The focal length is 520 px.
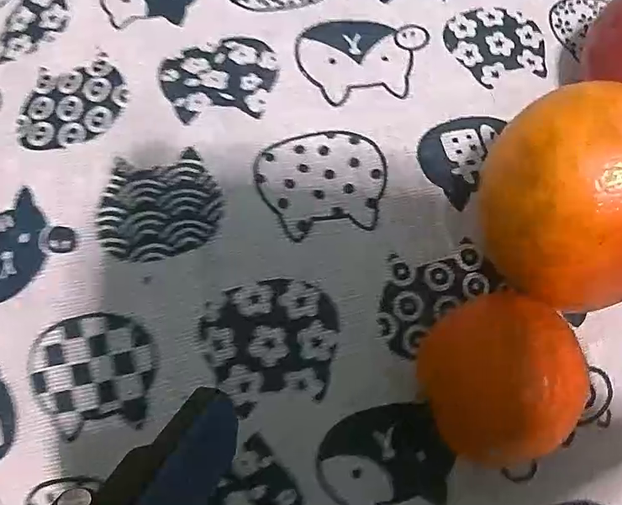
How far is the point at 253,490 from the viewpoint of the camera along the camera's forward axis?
0.128 metres

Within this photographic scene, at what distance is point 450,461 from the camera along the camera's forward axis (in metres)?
0.136

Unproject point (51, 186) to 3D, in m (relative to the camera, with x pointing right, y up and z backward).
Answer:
(-0.084, 0.020, -0.149)

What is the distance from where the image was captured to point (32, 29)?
163 mm

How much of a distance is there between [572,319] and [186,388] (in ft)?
0.386

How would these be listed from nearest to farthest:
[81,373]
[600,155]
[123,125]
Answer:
1. [600,155]
2. [81,373]
3. [123,125]

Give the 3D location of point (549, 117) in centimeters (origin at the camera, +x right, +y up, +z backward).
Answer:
(5.5, 3.2, -10.8)

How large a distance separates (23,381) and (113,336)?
35 millimetres

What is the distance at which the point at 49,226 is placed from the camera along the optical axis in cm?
14.6

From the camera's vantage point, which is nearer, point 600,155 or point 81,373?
point 600,155

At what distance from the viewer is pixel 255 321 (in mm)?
144

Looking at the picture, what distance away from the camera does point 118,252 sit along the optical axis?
0.479 feet

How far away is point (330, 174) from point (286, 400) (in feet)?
0.228

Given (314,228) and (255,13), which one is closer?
(314,228)

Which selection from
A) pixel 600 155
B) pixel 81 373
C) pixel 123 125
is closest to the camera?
pixel 600 155

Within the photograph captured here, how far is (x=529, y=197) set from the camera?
108 millimetres

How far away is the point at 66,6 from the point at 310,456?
179 millimetres

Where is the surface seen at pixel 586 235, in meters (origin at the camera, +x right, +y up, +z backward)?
(0.060, 0.004, -0.102)

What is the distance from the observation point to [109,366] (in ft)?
0.446

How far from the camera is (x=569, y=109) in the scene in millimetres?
106

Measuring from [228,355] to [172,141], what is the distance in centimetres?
6.8

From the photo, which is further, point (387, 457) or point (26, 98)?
point (26, 98)

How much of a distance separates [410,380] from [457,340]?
3.4 centimetres
